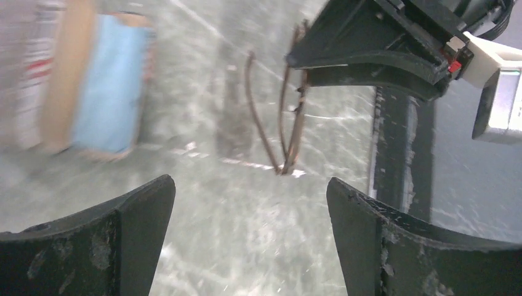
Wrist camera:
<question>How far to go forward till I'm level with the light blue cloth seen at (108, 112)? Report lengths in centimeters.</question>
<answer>12.0</answer>
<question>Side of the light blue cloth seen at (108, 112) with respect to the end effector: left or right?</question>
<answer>left</answer>
